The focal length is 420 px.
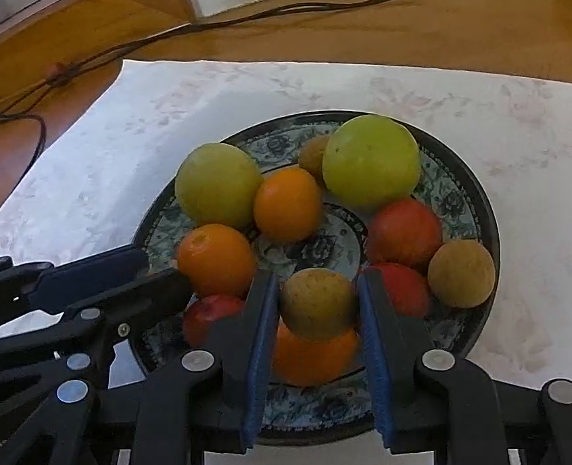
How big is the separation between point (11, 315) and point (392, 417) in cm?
15.2

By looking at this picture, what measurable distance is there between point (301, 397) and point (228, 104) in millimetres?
220

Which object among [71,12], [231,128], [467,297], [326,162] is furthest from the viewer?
[71,12]

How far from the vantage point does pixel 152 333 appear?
0.180 meters

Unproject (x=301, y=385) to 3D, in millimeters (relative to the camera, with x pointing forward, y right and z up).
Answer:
(150, 5, -58)

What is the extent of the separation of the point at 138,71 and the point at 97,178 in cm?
15.2

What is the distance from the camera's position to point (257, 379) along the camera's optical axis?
83 millimetres

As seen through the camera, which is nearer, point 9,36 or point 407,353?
point 407,353

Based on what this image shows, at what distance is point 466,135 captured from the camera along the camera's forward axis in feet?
0.711

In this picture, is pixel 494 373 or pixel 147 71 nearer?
pixel 494 373

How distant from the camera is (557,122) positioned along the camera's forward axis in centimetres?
20.1

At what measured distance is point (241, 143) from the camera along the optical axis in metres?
0.236

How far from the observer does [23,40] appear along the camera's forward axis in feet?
1.390

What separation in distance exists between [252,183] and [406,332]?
118mm

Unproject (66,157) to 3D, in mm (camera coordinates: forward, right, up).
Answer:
(314, -186, 56)

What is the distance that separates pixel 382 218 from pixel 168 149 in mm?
176

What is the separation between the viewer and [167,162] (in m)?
0.272

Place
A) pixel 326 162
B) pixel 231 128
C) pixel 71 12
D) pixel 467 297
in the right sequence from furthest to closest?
pixel 71 12 → pixel 231 128 → pixel 326 162 → pixel 467 297

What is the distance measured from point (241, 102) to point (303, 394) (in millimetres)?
217

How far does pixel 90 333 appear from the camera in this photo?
0.380 ft

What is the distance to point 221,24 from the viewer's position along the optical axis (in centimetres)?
40.3

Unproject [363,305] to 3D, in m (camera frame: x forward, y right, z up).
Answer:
(0.108, 0.020, -0.020)

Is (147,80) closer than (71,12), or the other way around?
(147,80)
